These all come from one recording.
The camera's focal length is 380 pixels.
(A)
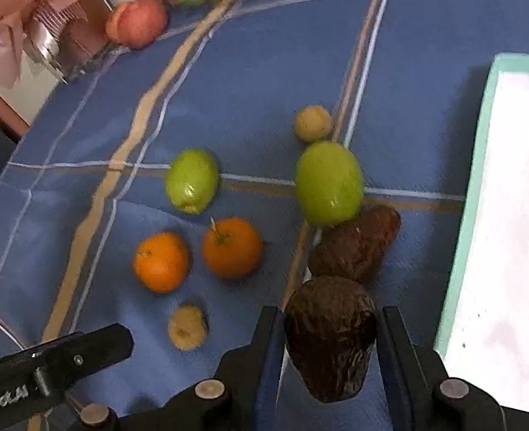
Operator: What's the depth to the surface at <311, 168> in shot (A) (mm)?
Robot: Close to 204mm.
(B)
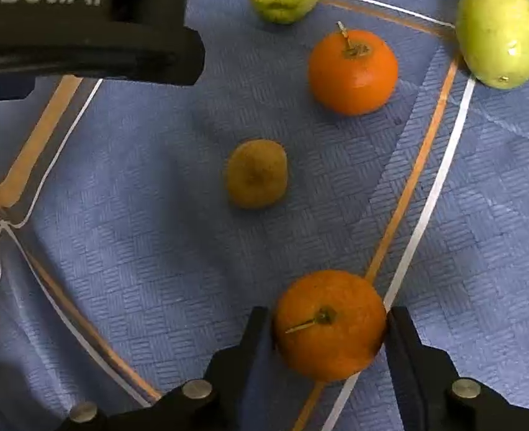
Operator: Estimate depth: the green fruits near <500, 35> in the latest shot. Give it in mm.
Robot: About 111mm from the camera.
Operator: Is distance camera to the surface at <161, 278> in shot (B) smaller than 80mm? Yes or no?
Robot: No.
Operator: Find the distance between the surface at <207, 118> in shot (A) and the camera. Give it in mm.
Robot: It's 327mm away.
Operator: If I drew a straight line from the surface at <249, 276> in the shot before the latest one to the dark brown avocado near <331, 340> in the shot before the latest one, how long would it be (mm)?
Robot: I'd say 128mm.
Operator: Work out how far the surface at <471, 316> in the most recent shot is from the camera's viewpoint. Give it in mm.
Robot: Around 116mm.
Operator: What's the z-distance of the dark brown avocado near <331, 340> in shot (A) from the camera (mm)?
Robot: I'd say 106mm.
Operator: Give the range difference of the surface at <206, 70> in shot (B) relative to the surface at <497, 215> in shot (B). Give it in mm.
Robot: I'd say 62mm.
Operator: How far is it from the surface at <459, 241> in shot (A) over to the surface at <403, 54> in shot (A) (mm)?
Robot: That's roughly 171mm.
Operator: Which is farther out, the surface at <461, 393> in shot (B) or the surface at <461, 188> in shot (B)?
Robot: Probably the surface at <461, 188> in shot (B).
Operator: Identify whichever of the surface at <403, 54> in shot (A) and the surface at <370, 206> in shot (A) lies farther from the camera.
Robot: The surface at <403, 54> in shot (A) lies farther out.
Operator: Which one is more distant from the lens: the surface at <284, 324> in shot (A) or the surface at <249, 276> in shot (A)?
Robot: The more distant is the surface at <249, 276> in shot (A).
